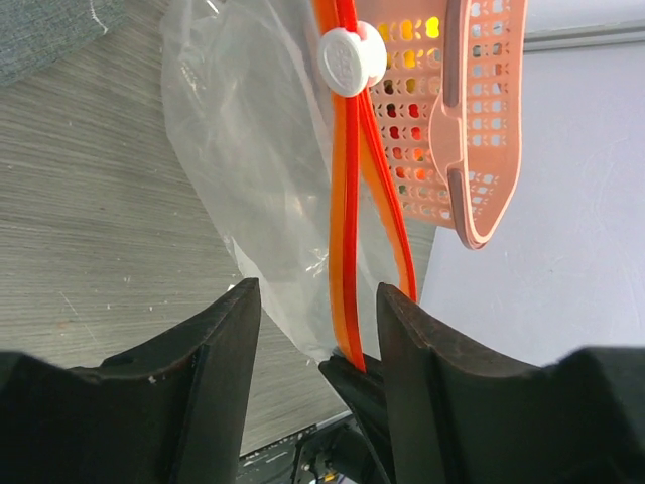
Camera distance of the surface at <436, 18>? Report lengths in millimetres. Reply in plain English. About 298 mm.
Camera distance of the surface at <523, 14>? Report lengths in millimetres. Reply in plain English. About 410 mm.
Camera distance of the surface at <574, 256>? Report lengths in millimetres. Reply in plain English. About 707 mm.
